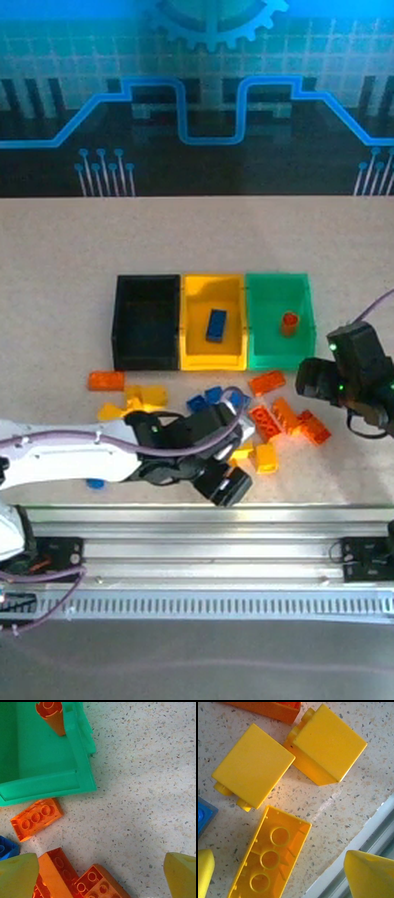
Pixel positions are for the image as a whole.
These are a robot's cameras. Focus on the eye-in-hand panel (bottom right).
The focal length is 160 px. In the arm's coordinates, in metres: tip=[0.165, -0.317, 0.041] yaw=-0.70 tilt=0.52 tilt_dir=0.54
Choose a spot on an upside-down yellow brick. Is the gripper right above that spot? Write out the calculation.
Upside-down yellow brick: pixel (270, 861)
Going straight down, the gripper lands at: (275, 852)
Gap right in the image ≈ -0.003 m
Gap up in the image ≈ -0.006 m
Image right, in the arm's axes = (cos(yaw), sin(yaw)) = (cos(-0.70), sin(-0.70)) = (0.765, -0.644)
Image up, in the arm's axes = (-sin(yaw), cos(yaw)) = (0.644, 0.765)
Move = gap right × image right + gap up × image up = -0.003 × (0.765, -0.644) + (-0.006) × (0.644, 0.765) = (-0.006, -0.003) m
New position = tip + move = (0.165, -0.317) + (-0.006, -0.003) = (0.159, -0.320) m
Distance to move = √((-0.006)² + (-0.003)²) = 0.007 m
Lined up (within 0.02 m)? 0.007 < 0.02, so yes
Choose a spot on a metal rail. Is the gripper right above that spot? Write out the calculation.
Metal rail: pixel (390, 821)
Going straight down, the gripper lands at: (275, 852)
Gap right in the image ≈ 0.105 m
Gap up in the image ≈ 0.017 m
Image right, in the arm's axes = (cos(yaw), sin(yaw)) = (cos(-0.70), sin(-0.70)) = (0.765, -0.644)
Image up, in the arm's axes = (-sin(yaw), cos(yaw)) = (0.644, 0.765)
Move = gap right × image right + gap up × image up = 0.105 × (0.765, -0.644) + 0.017 × (0.644, 0.765) = (0.091, -0.055) m
New position = tip + move = (0.165, -0.317) + (0.091, -0.055) = (0.256, -0.372) m
Distance to move = √(0.091² + (-0.055)²) = 0.106 m
Lined up (within 0.02 m)? 0.106 ≥ 0.02, so no
